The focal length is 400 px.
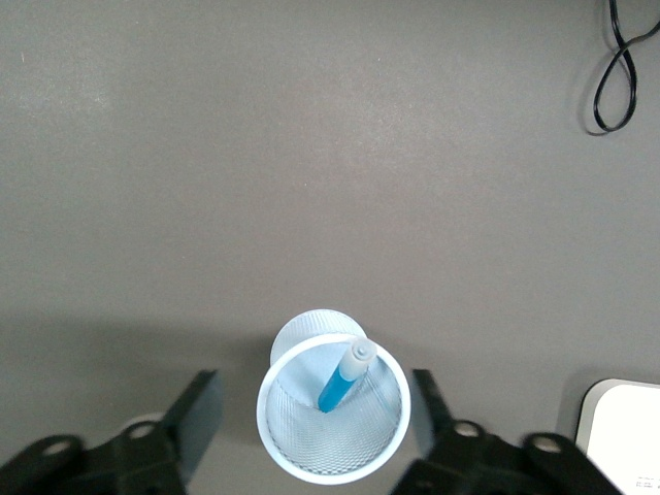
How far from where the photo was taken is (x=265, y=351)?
0.32 meters

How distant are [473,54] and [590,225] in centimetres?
18.0

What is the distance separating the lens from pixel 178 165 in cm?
30.0

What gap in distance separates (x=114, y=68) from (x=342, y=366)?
267 millimetres

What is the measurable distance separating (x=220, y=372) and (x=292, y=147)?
0.608 ft

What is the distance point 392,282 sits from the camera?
0.33 m

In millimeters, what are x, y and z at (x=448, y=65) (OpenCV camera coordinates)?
(94, -150, 324)

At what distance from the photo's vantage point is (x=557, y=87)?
0.34 meters

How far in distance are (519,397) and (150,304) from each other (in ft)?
1.05

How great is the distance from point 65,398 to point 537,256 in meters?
0.40

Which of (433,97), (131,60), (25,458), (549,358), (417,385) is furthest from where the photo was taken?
(549,358)

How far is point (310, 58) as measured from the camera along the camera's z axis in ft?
1.01

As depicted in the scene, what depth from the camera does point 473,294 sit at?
338 millimetres

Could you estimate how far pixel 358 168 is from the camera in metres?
0.32

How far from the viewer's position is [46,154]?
0.943 feet

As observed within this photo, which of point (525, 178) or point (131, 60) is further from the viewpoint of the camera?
point (525, 178)

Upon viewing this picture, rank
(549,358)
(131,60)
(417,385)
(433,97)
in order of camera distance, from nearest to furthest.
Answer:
(417,385)
(131,60)
(433,97)
(549,358)

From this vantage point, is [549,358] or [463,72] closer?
[463,72]

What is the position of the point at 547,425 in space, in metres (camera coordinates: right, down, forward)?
(0.193, 0.159, 0.355)

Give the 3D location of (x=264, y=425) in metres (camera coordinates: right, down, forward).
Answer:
(-0.038, 0.098, 0.221)

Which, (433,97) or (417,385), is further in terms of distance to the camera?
(433,97)

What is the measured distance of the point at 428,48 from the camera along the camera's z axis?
1.053 feet

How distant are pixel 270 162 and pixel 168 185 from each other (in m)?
0.08
